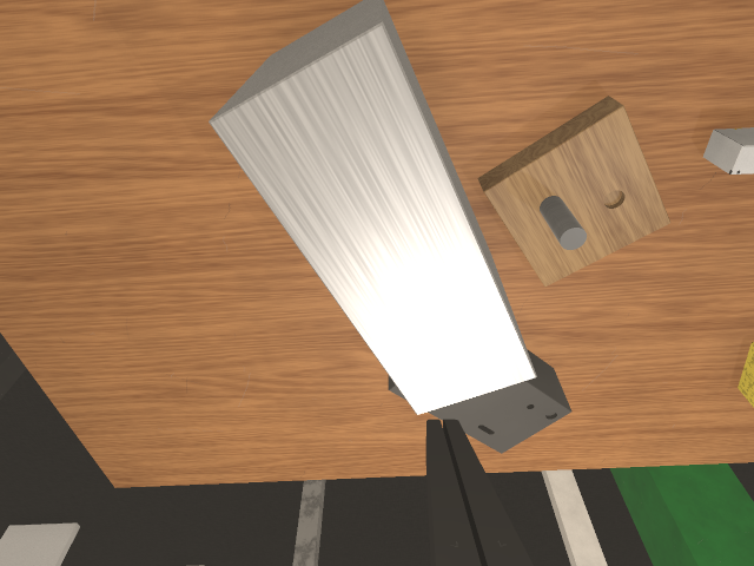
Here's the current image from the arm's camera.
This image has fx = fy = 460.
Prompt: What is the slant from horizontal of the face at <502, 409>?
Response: 0°

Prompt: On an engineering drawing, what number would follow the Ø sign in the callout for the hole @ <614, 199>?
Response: 0.014 metres

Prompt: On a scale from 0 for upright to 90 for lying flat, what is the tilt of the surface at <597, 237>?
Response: 90°

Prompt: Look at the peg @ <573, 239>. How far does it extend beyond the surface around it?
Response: 0.044 metres

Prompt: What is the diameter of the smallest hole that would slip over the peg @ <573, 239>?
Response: 0.016 metres

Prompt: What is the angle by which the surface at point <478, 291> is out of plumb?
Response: 90°

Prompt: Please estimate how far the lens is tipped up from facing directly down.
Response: 36°

